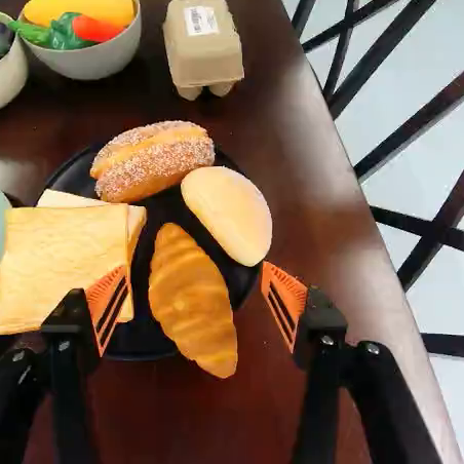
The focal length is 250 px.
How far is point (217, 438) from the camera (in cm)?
20.5
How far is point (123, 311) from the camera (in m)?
0.209
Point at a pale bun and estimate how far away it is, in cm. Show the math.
Position in the image: (224, 199)
Edge pixels: (198, 168), (267, 251)
Size in pixels = sqrt((267 - 198)^2 + (251 - 168)^2) = 108 px
Real size: about 10.5 cm
Depth = focal length * real size / size in pixels = 250 * 10.5 / 108 = 24.3 cm
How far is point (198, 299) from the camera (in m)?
0.195
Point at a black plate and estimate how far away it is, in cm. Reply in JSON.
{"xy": [138, 340], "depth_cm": 22.7}
